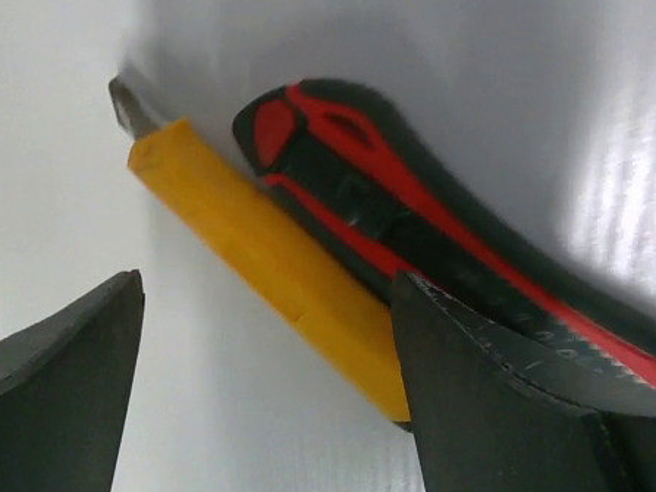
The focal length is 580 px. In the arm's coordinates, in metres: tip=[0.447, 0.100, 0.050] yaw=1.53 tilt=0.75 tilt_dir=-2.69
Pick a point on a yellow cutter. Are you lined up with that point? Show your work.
Yellow cutter: pixel (260, 247)
Going straight down, the gripper lands at: (285, 268)
Error right in the picture ≈ -0.008 m
Error up in the picture ≈ 0.005 m
Picture right, in the arm's axes = (cos(yaw), sin(yaw)) = (cos(1.53), sin(1.53)) = (0.041, 0.999)
Picture up, in the arm's axes = (-sin(yaw), cos(yaw)) = (-0.999, 0.041)
Move = error right · picture right + error up · picture up = -0.008 · (0.041, 0.999) + 0.005 · (-0.999, 0.041) = (-0.005, -0.008) m
New position = tip + move = (0.447, 0.100) + (-0.005, -0.008) = (0.442, 0.092) m
Distance to move = √((-0.005)² + (-0.008)²) = 0.009 m
Lined up (within 0.02 m)? 0.009 < 0.02, so yes
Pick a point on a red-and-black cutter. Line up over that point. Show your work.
Red-and-black cutter: pixel (427, 231)
Going straight down, the gripper lands at: (285, 268)
Error right in the picture ≈ 0.037 m
Error up in the picture ≈ 0.014 m
Picture right, in the arm's axes = (cos(yaw), sin(yaw)) = (cos(1.53), sin(1.53)) = (0.041, 0.999)
Picture up, in the arm's axes = (-sin(yaw), cos(yaw)) = (-0.999, 0.041)
Move = error right · picture right + error up · picture up = 0.037 · (0.041, 0.999) + 0.014 · (-0.999, 0.041) = (-0.012, 0.038) m
New position = tip + move = (0.447, 0.100) + (-0.012, 0.038) = (0.435, 0.138) m
Distance to move = √((-0.012)² + 0.038²) = 0.040 m
Already lined up (within 0.02 m)? 0.040 ≥ 0.02, so no
